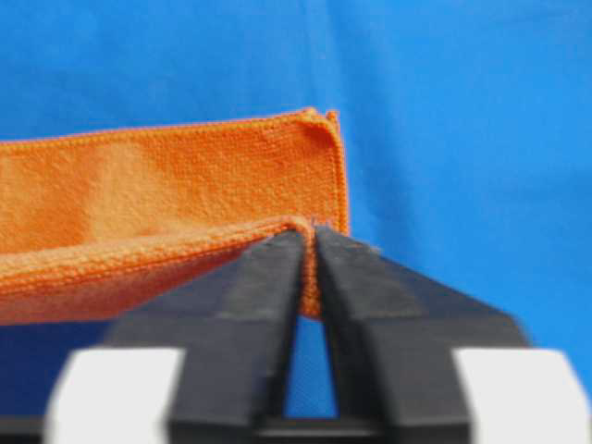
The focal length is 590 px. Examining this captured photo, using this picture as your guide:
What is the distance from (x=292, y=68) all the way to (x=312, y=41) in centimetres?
1.9

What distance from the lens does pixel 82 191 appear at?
0.239 m

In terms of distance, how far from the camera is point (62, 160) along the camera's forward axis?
247 millimetres

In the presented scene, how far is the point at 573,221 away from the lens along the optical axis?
0.247 m

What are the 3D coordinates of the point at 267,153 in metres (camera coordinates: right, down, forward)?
(-0.007, -0.027, 0.243)

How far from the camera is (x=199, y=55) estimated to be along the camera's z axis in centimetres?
28.2

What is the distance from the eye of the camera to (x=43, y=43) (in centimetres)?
28.6

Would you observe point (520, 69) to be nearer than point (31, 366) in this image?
No

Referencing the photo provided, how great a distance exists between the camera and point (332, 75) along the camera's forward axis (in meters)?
0.277

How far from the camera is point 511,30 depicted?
0.288 meters

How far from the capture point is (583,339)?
0.744 ft

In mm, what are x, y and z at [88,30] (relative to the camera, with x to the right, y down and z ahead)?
(-97, -93, 289)

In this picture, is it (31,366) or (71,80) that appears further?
(71,80)

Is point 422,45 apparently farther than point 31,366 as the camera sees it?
Yes

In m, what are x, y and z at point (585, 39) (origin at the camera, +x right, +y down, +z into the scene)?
(0.146, -0.088, 0.286)

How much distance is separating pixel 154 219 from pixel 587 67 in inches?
8.41

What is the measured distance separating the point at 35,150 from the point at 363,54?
6.11 inches

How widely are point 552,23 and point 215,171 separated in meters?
0.185

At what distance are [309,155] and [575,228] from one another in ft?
0.380

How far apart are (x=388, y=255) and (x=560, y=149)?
94mm

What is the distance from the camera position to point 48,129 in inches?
10.46
